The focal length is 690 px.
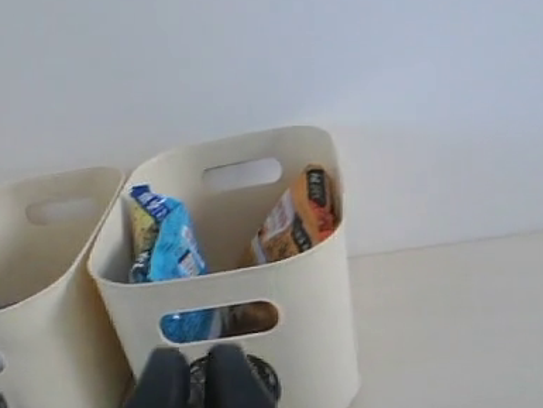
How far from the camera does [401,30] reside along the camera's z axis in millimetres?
597

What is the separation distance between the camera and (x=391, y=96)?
0.62m

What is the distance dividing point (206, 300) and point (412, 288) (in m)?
0.27

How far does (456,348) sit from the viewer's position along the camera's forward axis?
0.55 meters

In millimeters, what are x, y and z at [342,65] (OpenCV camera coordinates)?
(60, -120, 614)

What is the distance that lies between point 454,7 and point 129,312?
36.1cm

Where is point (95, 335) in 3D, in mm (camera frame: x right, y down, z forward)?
(-128, 95, 494)

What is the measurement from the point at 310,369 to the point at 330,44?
0.28 metres

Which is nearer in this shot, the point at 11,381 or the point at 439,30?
the point at 11,381

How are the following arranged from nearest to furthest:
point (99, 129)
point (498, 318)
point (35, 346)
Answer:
point (35, 346), point (498, 318), point (99, 129)

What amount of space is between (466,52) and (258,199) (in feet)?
0.72

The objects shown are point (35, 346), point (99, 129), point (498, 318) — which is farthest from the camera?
point (99, 129)

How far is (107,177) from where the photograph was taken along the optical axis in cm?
65.4

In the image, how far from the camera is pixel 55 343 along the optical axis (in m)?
0.46

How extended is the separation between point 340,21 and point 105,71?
21.4cm

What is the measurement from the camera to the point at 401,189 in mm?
664

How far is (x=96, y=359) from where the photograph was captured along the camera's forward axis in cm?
49.9

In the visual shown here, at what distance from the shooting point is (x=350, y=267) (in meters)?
0.69

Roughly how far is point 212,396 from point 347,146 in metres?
0.56

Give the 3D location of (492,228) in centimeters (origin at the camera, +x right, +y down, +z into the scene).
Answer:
(20.4, 2.2, 67.7)

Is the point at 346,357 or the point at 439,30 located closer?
the point at 346,357

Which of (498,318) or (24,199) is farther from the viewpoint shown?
(24,199)

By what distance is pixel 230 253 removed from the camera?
686 mm
